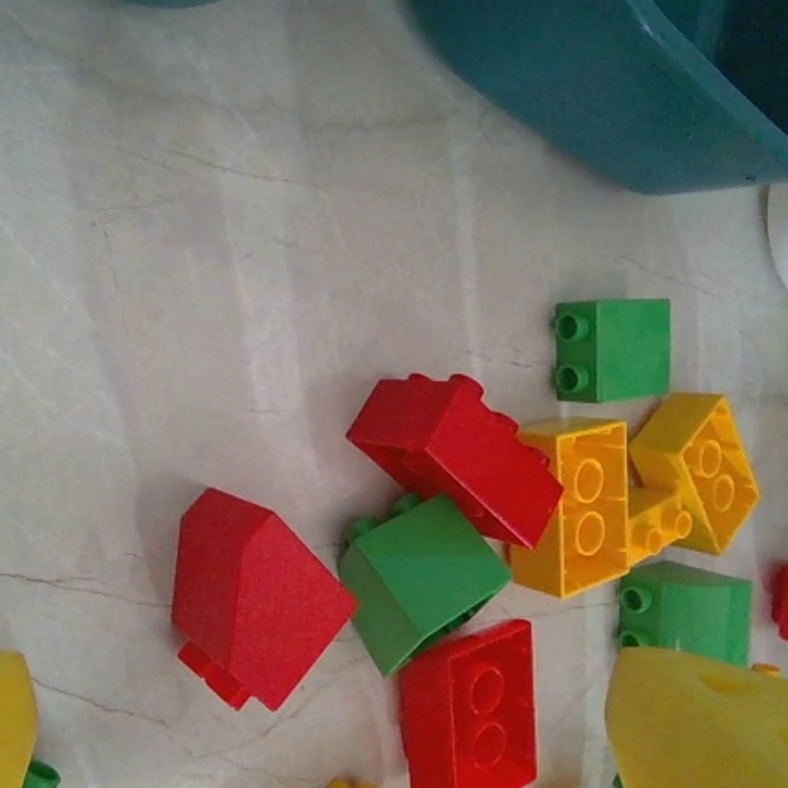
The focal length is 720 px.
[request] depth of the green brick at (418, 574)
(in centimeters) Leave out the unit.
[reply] 17.4
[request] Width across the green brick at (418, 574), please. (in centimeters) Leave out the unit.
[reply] 4.0
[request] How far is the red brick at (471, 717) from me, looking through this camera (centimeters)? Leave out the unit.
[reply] 19.1
